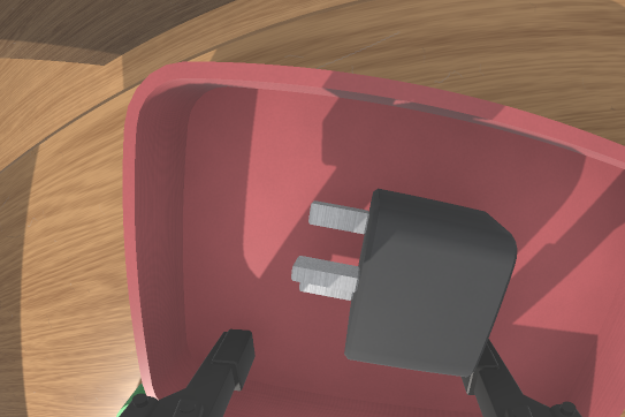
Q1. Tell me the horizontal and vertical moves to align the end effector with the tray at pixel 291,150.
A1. 20 millimetres to the left, 66 millimetres up

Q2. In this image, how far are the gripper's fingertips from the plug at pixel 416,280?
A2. Approximately 52 millimetres

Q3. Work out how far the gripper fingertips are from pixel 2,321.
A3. Approximately 209 millimetres

